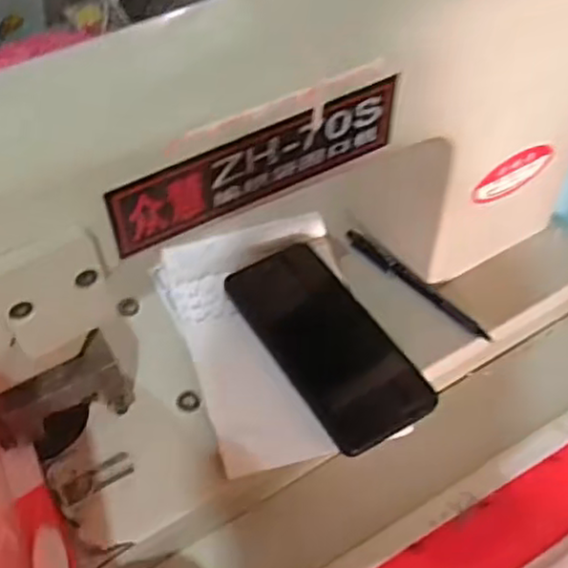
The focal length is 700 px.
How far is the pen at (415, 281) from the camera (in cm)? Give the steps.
Edges: (346, 232), (491, 340)
Actual size across the view ≈ 14.0 cm
Size in pixels = √((491 - 346)² + (340 - 232)²) = 181 px
Distance = focal length × actual size / size in pixels = 700 × 14.0 / 181 = 54.1 cm
